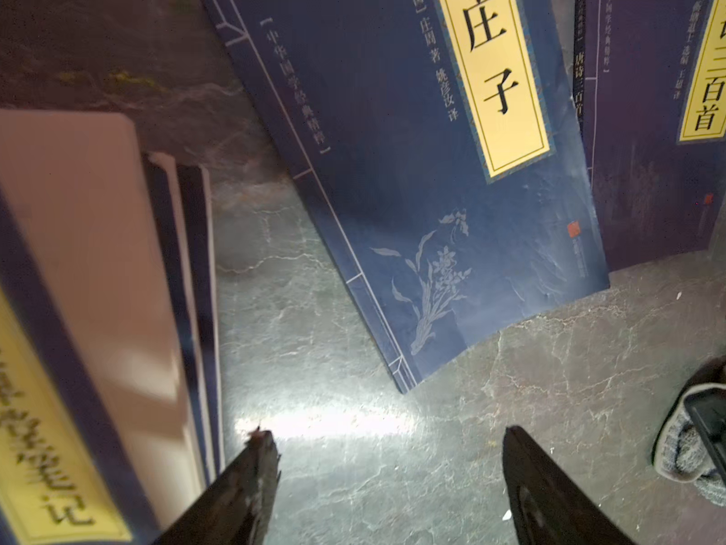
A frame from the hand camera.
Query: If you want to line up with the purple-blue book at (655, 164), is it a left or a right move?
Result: Right
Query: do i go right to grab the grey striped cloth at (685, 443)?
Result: Yes
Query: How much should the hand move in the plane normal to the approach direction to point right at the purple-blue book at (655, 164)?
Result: Right: 0.190 metres and up: 0.053 metres
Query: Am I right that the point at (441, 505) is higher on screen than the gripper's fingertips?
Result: No
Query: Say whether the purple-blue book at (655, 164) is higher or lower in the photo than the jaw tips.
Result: Higher
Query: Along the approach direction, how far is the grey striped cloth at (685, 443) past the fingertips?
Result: ~0.148 metres
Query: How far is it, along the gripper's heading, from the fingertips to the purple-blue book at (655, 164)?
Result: ~0.164 metres
